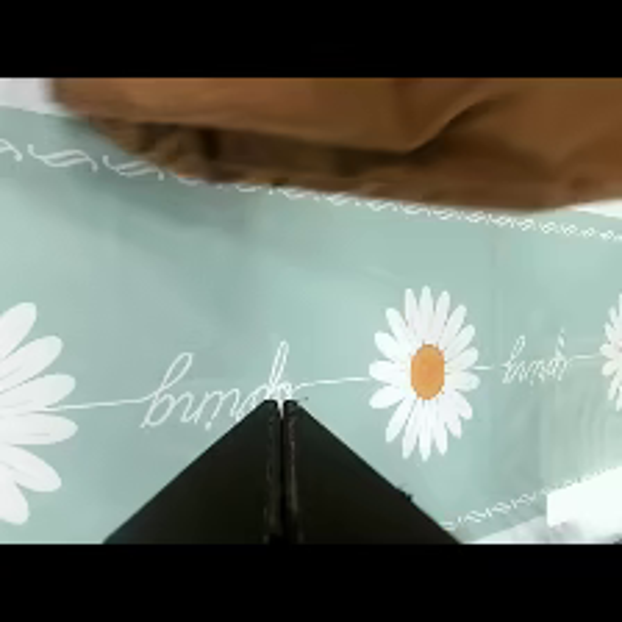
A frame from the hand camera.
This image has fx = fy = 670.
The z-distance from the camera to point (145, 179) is 33.1cm.
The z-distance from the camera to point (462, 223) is 49.4cm.
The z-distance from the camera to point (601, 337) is 62.9cm.
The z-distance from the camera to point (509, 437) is 53.6cm.
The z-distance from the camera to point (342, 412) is 41.9cm.
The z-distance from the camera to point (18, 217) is 29.2cm.
